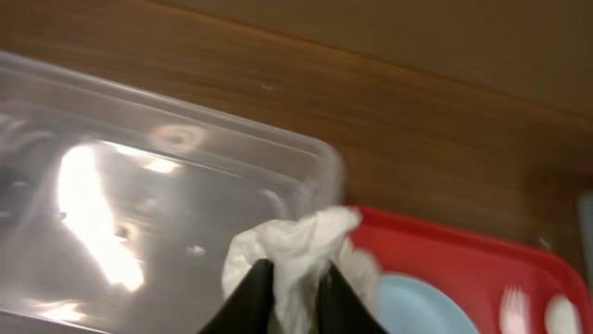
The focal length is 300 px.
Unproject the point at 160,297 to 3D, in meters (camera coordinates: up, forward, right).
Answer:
(-0.113, 0.262, -0.120)

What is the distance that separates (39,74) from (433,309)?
0.379 meters

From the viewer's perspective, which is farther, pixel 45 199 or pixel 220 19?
pixel 220 19

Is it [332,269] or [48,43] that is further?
[48,43]

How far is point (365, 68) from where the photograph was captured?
0.393 metres

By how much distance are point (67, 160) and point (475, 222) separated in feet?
1.417

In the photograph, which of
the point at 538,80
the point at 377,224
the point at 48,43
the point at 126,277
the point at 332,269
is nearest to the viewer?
the point at 332,269

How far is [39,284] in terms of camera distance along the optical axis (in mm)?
252

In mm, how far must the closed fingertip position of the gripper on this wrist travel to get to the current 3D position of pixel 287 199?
209

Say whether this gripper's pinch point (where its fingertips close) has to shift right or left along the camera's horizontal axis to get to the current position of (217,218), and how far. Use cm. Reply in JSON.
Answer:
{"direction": "left", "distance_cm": 7.7}

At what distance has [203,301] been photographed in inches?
10.44

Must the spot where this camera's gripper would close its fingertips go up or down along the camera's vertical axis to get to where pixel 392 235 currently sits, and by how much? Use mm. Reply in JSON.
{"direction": "down", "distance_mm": 36}

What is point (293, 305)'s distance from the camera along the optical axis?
0.082 meters

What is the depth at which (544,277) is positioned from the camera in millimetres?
318

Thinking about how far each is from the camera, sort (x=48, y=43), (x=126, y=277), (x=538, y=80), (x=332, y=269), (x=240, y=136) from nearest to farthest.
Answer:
(x=332, y=269) < (x=240, y=136) < (x=126, y=277) < (x=48, y=43) < (x=538, y=80)

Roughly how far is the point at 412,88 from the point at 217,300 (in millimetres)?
338

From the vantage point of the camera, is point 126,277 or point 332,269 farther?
point 126,277

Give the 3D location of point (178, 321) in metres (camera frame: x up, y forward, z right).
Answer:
(-0.132, 0.257, -0.103)

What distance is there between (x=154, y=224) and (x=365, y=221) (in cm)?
20.6

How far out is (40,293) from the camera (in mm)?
250

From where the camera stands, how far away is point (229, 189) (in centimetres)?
30.1

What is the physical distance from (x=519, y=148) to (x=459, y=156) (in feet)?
0.297

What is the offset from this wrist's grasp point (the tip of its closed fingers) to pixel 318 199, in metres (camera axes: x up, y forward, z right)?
(0.011, 0.115, 0.015)

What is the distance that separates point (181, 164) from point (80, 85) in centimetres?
10.9

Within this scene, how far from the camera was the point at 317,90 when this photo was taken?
1.213 feet

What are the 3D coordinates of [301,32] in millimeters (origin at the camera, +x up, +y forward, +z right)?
(171, 377, 5)

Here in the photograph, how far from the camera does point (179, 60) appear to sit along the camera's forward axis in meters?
0.357
